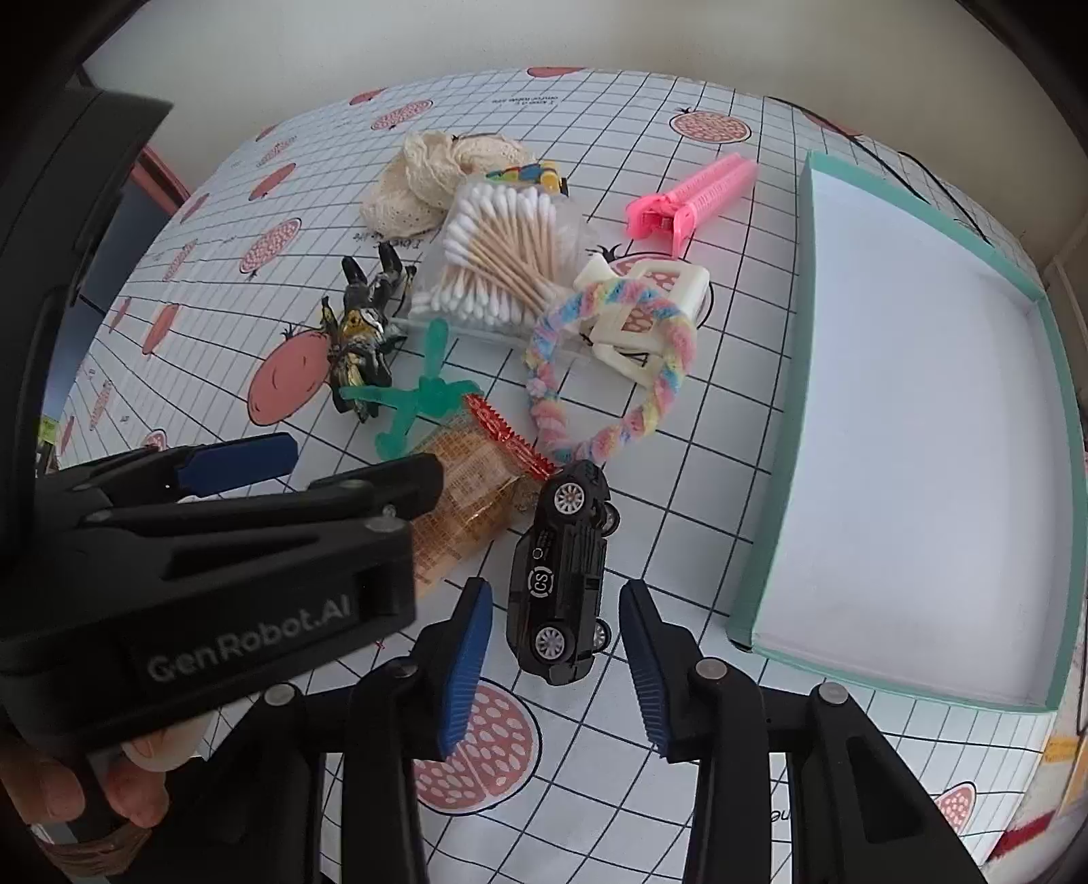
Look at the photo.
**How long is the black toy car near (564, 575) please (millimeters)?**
It's 70mm long.

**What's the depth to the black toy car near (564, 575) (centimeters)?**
About 12.4cm.

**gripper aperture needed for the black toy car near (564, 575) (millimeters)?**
Around 30mm, I'd say.

